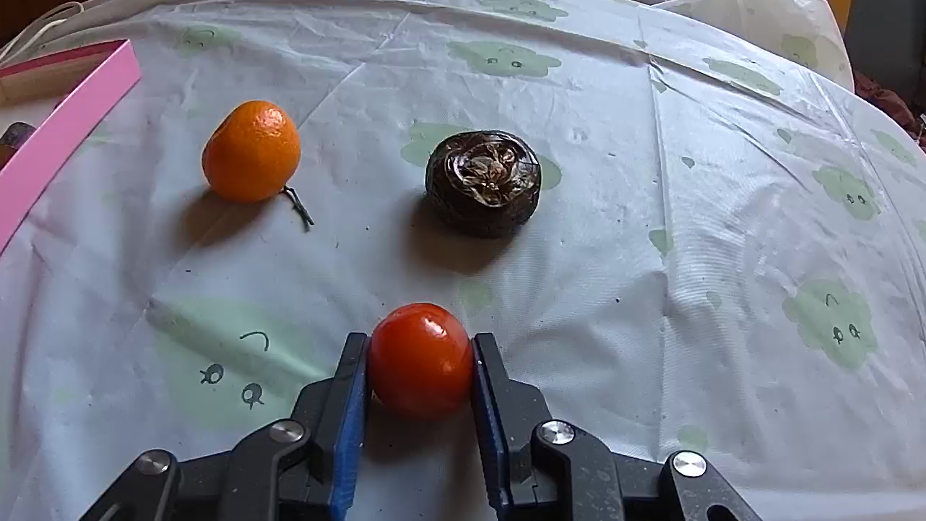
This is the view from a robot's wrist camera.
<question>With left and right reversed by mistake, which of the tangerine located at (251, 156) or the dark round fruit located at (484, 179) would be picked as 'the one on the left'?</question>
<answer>the dark round fruit</answer>
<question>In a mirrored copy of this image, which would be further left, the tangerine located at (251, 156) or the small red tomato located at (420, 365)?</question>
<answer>the small red tomato</answer>
